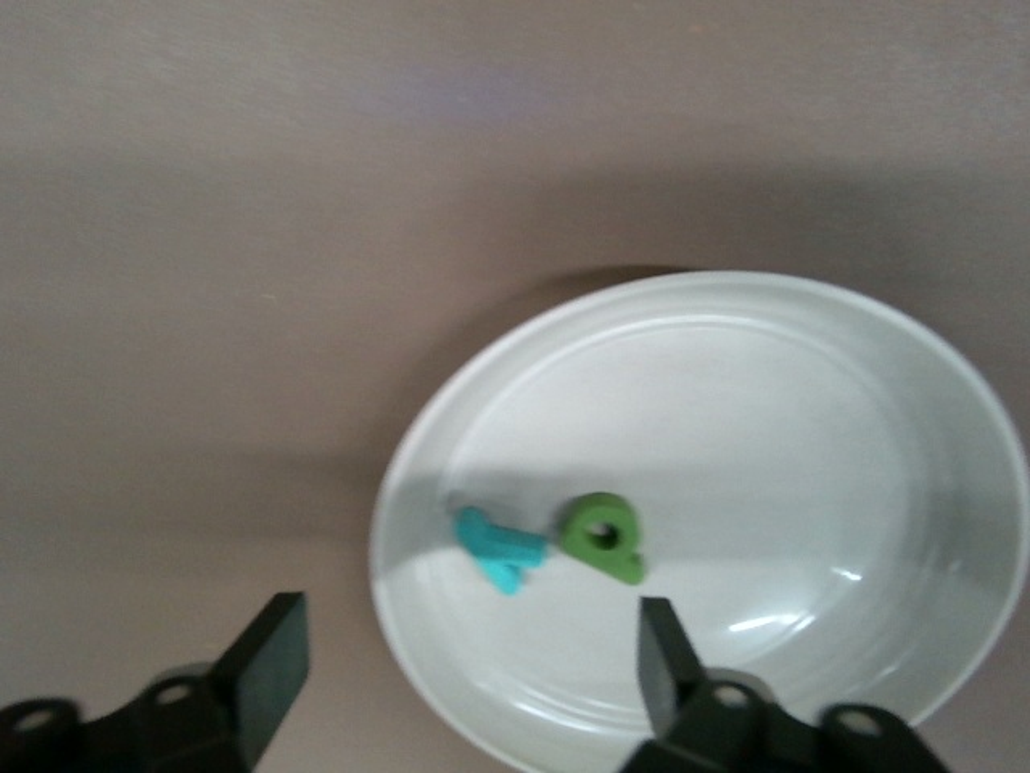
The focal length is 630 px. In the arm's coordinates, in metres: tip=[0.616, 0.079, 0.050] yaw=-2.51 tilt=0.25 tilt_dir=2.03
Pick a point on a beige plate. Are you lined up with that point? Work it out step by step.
Beige plate: pixel (773, 387)
Spot straight below the gripper: (490, 523)
Gap right in the picture ≈ 0.086 m
Gap up in the picture ≈ 0.047 m
Picture right, in the arm's axes = (cos(yaw), sin(yaw)) = (cos(-2.51), sin(-2.51)) = (-0.807, -0.590)
Picture up, in the arm's axes = (-sin(yaw), cos(yaw)) = (0.590, -0.807)
Move = gap right × picture right + gap up × picture up = 0.086 × (-0.807, -0.590) + 0.047 × (0.590, -0.807) = (-0.042, -0.089) m
Target = tip + move = (0.616, 0.079) + (-0.042, -0.089) = (0.574, -0.010) m
Length of the move = √((-0.042)² + (-0.089)²) = 0.098 m
Lined up (within 0.02 m)? 0.098 ≥ 0.02, so no
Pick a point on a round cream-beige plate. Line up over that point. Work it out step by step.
Round cream-beige plate: pixel (837, 405)
Spot straight below the gripper: (490, 523)
Gap right in the picture ≈ 0.107 m
Gap up in the picture ≈ 0.042 m
Picture right, in the arm's axes = (cos(yaw), sin(yaw)) = (cos(-2.51), sin(-2.51)) = (-0.807, -0.590)
Picture up, in the arm's axes = (-sin(yaw), cos(yaw)) = (0.590, -0.807)
Move = gap right × picture right + gap up × picture up = 0.107 × (-0.807, -0.590) + 0.042 × (0.590, -0.807) = (-0.062, -0.097) m
Target = tip + move = (0.616, 0.079) + (-0.062, -0.097) = (0.554, -0.018) m
Length of the move = √((-0.062)² + (-0.097)²) = 0.115 m
Lined up before moving (within 0.02 m)? 0.115 ≥ 0.02, so no
